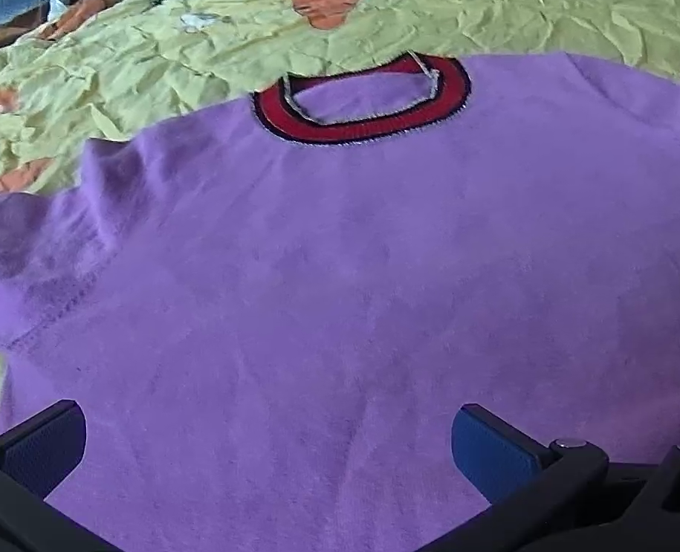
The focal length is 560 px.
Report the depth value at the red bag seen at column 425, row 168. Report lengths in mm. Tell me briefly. I can't find the red bag in this picture.
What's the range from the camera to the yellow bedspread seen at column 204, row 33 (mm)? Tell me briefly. About 557 millimetres.
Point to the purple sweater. column 353, row 255
